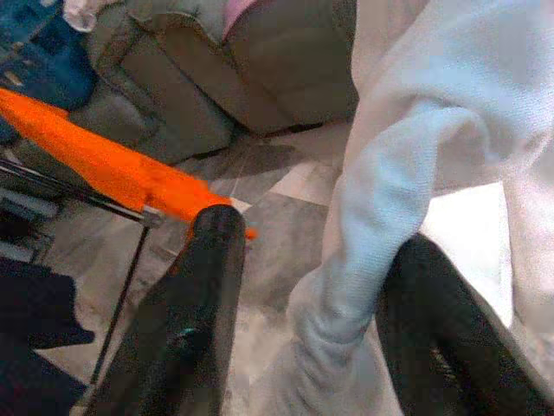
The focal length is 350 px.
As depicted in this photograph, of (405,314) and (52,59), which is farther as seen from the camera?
(52,59)

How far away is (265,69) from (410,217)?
842mm

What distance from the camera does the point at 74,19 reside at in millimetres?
843

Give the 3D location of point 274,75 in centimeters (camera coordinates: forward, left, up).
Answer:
(85.8, 1.0, 32.0)

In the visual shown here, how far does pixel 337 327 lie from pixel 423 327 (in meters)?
0.02

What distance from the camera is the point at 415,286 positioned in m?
0.07

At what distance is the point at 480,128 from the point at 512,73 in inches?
0.53

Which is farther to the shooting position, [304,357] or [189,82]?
[189,82]

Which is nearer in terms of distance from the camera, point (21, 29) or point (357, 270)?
point (357, 270)

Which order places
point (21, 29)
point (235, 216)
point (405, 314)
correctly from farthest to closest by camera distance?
point (21, 29) → point (235, 216) → point (405, 314)

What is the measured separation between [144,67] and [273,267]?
63.7cm

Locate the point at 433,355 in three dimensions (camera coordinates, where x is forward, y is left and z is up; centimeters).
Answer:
(6.2, -2.8, -2.7)

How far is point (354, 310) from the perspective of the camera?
0.08 m

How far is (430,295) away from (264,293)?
849 mm

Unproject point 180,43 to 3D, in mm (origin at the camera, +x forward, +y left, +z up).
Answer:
(868, 245, 404)

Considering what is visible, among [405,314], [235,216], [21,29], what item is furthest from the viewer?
[21,29]

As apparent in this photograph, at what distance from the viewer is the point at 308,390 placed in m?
0.10

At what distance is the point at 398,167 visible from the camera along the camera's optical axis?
0.249 feet

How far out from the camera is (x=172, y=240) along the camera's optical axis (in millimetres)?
1123

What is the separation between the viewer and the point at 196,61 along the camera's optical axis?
89.8 centimetres

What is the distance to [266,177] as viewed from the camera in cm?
106.4

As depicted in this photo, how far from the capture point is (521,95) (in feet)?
0.25
